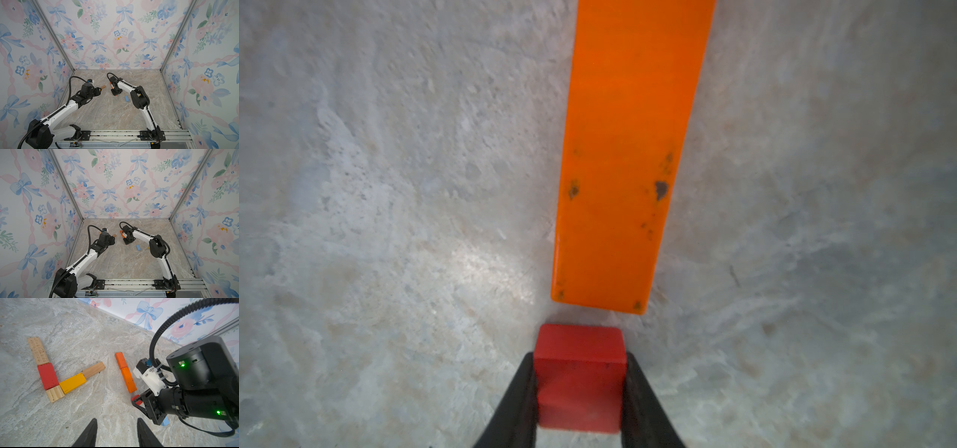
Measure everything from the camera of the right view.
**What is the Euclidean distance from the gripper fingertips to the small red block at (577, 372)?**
About 16mm straight-line.

